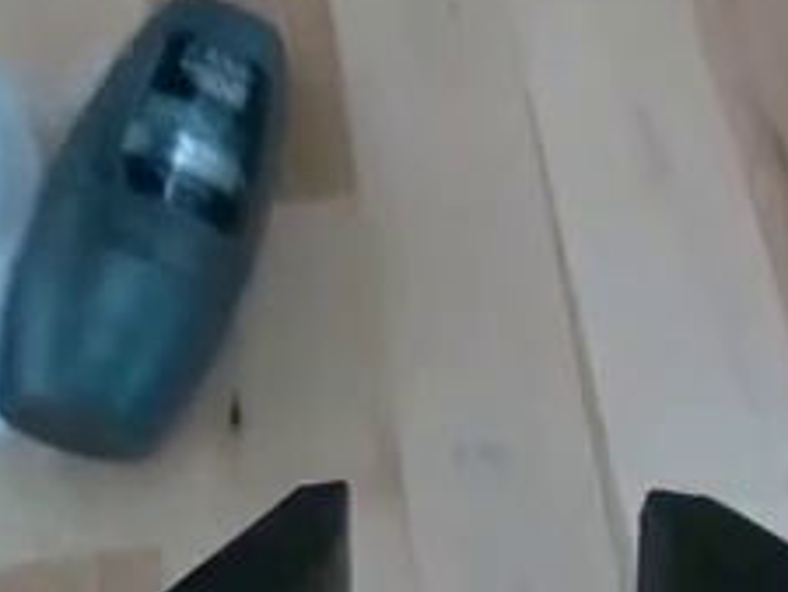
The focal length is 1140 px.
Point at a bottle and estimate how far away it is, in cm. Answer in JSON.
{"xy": [138, 222], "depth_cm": 21.7}
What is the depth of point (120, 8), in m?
0.288
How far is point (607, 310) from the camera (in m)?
0.249
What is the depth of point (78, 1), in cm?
28.9
